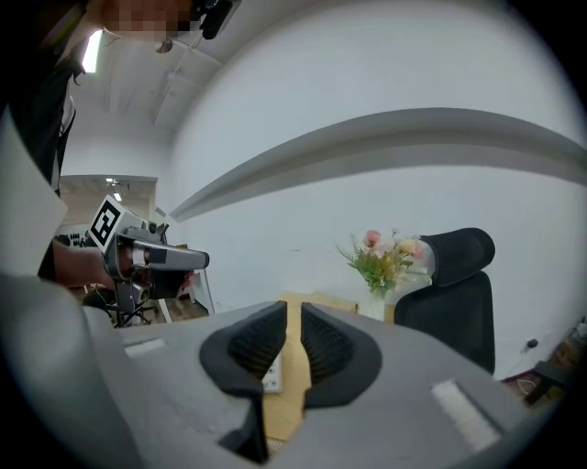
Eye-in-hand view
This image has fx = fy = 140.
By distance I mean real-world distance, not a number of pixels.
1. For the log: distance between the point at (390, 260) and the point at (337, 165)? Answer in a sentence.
From the point at (390, 260) to the point at (337, 165) it is 0.518 m.
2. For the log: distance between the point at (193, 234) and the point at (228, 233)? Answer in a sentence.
From the point at (193, 234) to the point at (228, 233) it is 0.924 m.
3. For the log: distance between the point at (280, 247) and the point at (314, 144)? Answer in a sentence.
From the point at (280, 247) to the point at (314, 144) it is 0.593 m.
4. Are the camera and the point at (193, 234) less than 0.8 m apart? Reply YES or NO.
NO
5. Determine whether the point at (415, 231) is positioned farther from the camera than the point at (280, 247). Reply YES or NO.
NO
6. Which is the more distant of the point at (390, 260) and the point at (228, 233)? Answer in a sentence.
In this photo, of the point at (390, 260) and the point at (228, 233), the more distant one is the point at (228, 233).
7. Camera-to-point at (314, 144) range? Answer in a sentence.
The camera's distance to the point at (314, 144) comes out to 0.582 m.
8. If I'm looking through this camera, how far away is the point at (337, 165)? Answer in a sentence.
Measured from the camera, the point at (337, 165) is 0.611 m away.
